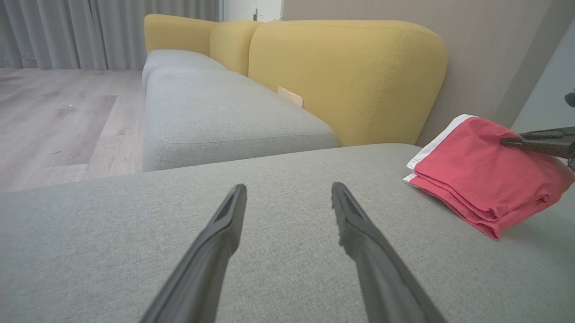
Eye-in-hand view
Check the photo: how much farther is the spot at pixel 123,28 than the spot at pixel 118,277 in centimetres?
The gap is 250.2 cm.
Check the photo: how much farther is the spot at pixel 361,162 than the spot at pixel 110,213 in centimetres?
The gap is 19.9 cm.
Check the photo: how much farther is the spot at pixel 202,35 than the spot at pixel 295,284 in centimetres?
The gap is 214.3 cm.
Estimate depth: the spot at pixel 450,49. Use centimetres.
Roughly 72.0 cm from the viewpoint.
